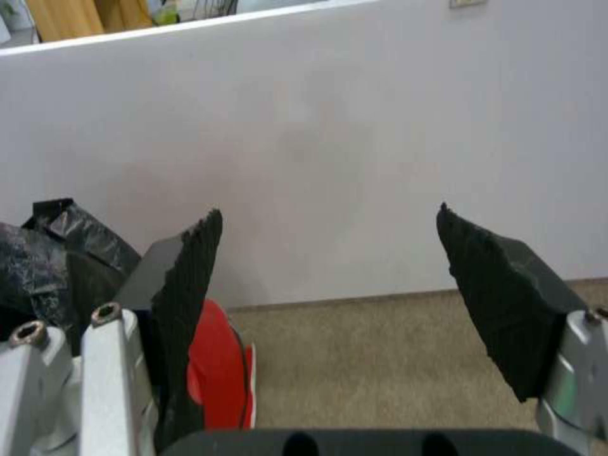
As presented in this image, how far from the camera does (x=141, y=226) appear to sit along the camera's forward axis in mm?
542

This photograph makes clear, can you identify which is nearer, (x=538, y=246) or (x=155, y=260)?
(x=155, y=260)

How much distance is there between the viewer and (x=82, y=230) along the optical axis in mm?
316

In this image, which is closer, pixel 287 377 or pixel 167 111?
pixel 167 111

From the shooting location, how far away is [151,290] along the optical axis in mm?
77

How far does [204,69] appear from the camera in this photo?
1.364 feet

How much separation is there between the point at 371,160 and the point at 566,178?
0.320 m

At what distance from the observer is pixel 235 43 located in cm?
40.0

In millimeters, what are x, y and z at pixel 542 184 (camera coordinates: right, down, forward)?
(387, -55, 500)

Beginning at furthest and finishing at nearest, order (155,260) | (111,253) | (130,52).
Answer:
1. (130,52)
2. (111,253)
3. (155,260)

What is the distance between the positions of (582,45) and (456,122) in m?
0.159

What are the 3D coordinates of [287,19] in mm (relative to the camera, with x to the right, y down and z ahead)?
(-22, -199, 388)

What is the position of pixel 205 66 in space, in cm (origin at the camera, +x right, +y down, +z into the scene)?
(-13.3, -16.5, 41.3)

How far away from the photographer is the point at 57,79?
424 mm

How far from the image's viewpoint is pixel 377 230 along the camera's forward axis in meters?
0.541

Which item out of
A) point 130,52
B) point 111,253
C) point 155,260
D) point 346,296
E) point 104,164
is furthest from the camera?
point 346,296

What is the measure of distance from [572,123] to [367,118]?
0.302m

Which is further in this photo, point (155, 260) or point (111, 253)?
point (111, 253)

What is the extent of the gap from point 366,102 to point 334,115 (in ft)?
0.155

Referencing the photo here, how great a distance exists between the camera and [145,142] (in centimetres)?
46.6

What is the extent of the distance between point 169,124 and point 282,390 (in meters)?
0.379

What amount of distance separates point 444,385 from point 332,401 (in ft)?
0.635

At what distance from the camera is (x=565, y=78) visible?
420 mm
